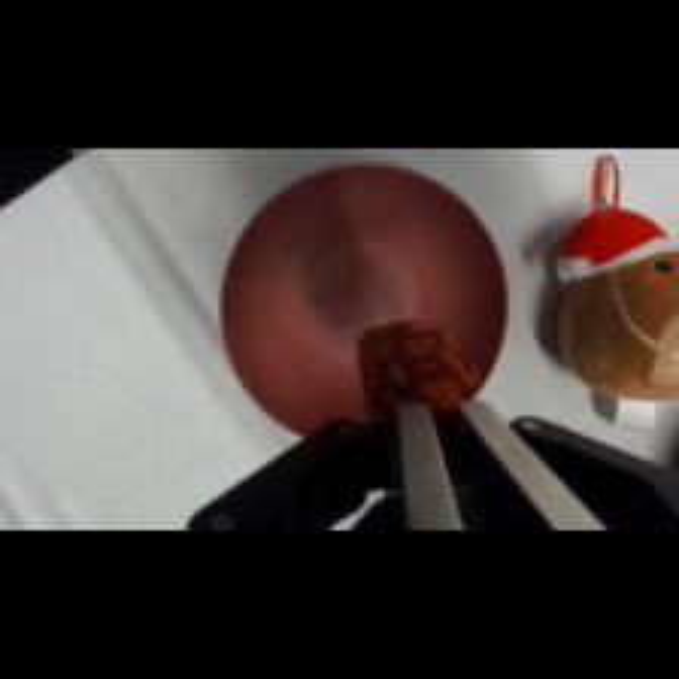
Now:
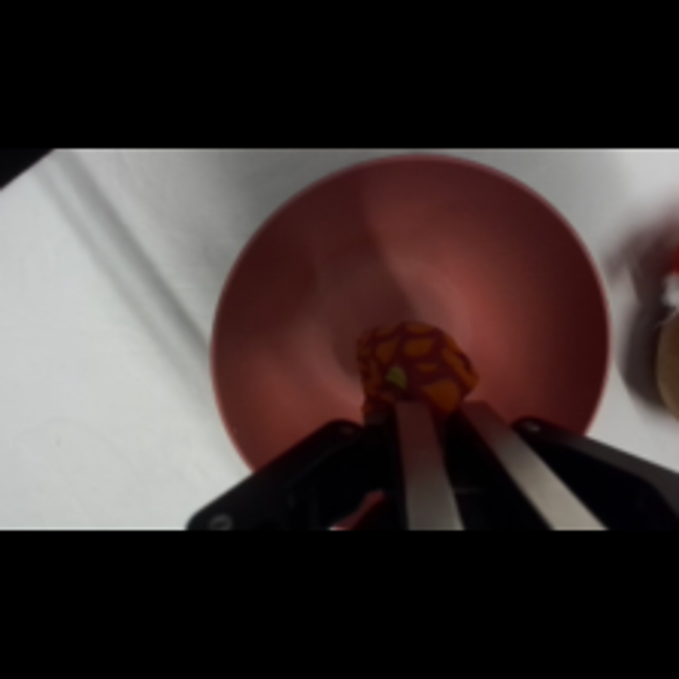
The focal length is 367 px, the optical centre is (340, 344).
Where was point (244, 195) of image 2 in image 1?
[243, 186]
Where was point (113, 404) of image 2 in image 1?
[132, 354]
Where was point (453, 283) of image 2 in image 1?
[406, 261]
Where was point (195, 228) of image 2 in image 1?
[204, 212]
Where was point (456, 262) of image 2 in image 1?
[408, 244]
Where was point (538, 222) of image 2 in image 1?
[459, 214]
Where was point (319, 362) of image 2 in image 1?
[301, 321]
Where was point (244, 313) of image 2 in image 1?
[243, 277]
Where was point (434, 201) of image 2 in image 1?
[388, 196]
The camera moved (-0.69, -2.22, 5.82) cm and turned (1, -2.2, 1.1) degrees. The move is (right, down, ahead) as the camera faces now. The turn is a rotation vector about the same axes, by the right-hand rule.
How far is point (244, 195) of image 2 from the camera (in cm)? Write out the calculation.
Same point in image 1: (243, 186)
Lens distortion: small
With the camera's turn undone = (243, 186) rotated by (-1, 2.2, -1.1) degrees = (256, 197)
Shift in x = 256 - 244 = 12 px
Pixels from centre = 256 - 340 = -84 px
Depth = (focal length · move right - pixels from centre · move ahead) / shift = (367 · (-0.69) - (-84) · 5.82) / 12 = (-253.23 - (-488.88)) / 12 = 235.65 / 12 = 19.6 cm
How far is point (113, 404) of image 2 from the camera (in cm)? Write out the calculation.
Same point in image 1: (132, 354)
Lens distortion: small
With the camera's turn undone = (132, 354) rotated by (-1, 2.2, -1.1) degrees = (150, 364)
Shift in y = 364 - 404 = -40 px
Pixels from centre = 364 - 344 = 20 px
Depth = (focal length · move down - pixels from centre · move ahead) / shift = (367 · (-2.22) - 20 · 5.82) / (-40) = (-814.74 - 116.4) / (-40) = -931.14 / (-40) = 23.3 cm
